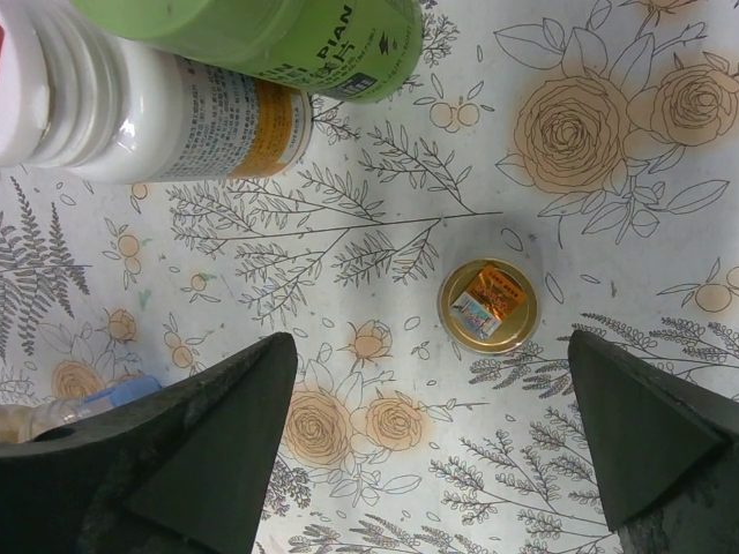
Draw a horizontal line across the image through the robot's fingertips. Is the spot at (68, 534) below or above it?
Below.
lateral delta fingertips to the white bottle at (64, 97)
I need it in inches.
Left 3.2 in.
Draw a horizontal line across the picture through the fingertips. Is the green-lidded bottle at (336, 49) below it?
No.
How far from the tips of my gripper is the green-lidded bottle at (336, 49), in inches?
Roughly 3.4 in.
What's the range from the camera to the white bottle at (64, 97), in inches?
Roughly 4.4 in.
